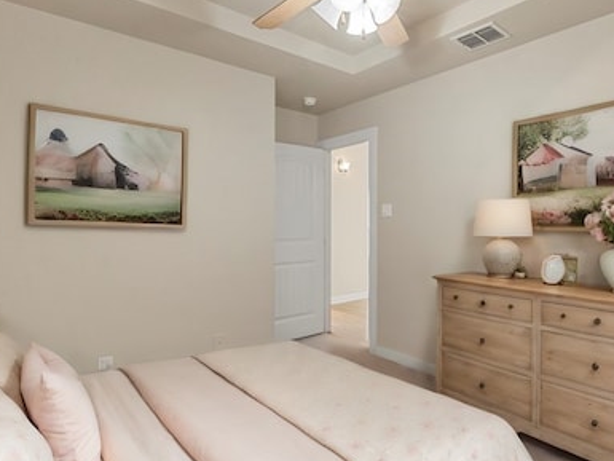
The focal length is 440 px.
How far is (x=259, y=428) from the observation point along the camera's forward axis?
4.77ft

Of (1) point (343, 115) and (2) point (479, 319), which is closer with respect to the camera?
(2) point (479, 319)

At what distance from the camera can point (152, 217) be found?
3.21 meters

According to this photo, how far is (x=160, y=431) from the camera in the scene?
60.0 inches

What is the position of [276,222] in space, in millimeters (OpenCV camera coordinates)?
(-281, -85, 4518)

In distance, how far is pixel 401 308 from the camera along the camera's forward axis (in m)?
3.88

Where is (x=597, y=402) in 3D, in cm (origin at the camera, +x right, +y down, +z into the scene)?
(143, 85, 201)

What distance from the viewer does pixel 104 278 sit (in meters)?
3.08

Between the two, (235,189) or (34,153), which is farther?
(235,189)

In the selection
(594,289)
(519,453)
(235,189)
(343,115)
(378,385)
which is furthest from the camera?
(343,115)

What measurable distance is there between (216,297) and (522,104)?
2672mm

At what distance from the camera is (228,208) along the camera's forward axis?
11.7ft

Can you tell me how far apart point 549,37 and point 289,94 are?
233 centimetres

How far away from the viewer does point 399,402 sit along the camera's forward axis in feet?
5.25

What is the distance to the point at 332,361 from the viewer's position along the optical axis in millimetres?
2100

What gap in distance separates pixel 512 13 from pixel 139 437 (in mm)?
2778

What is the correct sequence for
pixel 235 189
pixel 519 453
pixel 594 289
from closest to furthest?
pixel 519 453, pixel 594 289, pixel 235 189

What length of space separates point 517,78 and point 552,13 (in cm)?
54

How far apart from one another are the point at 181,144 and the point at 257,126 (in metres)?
0.67

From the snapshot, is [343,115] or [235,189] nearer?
[235,189]

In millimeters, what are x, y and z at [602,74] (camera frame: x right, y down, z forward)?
(1787, -945, 2421)

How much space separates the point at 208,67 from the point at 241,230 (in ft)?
4.19

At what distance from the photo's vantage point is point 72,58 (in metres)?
2.92
